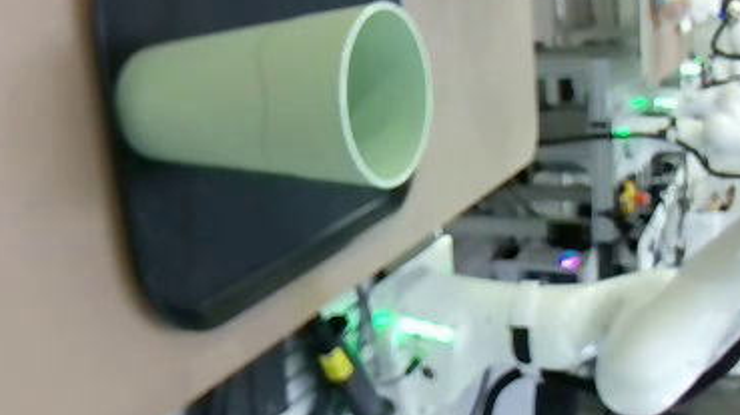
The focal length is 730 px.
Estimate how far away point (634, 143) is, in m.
2.208
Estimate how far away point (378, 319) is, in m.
0.947
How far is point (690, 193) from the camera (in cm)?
274.3
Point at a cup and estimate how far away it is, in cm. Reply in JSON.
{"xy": [317, 95], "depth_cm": 30.8}
